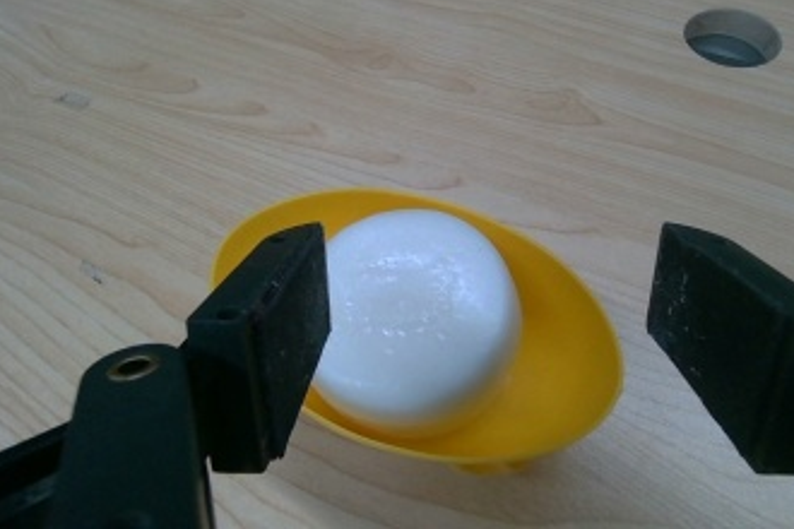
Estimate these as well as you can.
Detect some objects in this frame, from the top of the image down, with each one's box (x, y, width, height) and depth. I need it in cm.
- yellow oval dish: [212, 190, 411, 281], 15.2 cm
- white round soap: [313, 209, 207, 226], 14.4 cm

